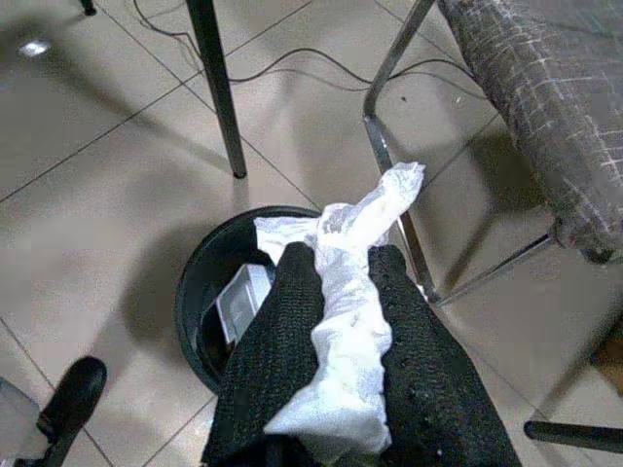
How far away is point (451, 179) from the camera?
81.5 centimetres

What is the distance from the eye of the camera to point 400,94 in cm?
87.5

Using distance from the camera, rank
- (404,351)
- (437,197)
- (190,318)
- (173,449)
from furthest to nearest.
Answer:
(437,197) > (173,449) > (190,318) > (404,351)

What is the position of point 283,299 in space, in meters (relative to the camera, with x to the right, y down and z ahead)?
(-0.005, 0.012, 0.068)

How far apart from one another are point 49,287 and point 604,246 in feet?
2.63

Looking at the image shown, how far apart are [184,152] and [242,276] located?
377 mm

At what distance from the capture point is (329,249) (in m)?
0.08

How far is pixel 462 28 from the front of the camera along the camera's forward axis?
0.44m

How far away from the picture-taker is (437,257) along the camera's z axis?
2.467ft

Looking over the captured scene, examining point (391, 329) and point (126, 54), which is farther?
point (126, 54)

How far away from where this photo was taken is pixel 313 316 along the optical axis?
66 millimetres

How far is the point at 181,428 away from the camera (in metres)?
0.63

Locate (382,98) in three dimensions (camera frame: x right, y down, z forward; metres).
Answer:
(0.157, -0.289, 0.870)

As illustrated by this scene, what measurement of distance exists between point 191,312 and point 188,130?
1.503 feet

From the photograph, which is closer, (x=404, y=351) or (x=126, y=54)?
(x=404, y=351)

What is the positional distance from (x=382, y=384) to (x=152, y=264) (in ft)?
2.37

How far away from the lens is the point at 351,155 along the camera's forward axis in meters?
0.82

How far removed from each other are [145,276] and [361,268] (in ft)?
2.31

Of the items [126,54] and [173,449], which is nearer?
[173,449]

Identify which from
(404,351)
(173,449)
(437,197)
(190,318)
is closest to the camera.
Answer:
(404,351)

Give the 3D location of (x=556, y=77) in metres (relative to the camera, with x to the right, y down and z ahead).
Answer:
(0.232, -0.144, 0.371)

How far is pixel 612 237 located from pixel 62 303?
782 millimetres

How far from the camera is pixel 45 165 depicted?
2.559ft
